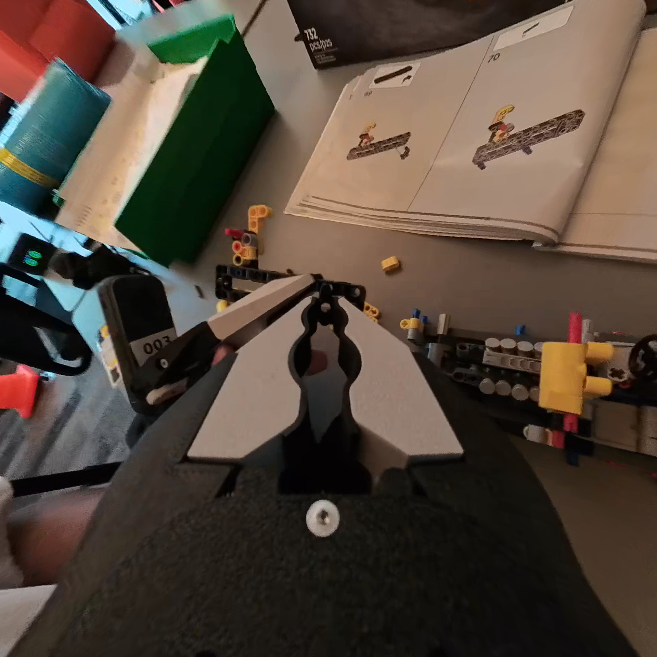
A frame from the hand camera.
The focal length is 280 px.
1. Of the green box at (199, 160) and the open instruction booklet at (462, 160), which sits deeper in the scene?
The green box.
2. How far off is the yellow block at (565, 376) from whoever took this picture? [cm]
12.6 cm.
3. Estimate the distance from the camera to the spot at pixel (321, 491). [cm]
22.1 cm.
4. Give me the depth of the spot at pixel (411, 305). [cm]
23.5 cm.
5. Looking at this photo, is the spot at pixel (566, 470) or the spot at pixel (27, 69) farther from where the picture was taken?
The spot at pixel (27, 69).
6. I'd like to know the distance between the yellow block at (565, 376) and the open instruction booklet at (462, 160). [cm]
20.3 cm.
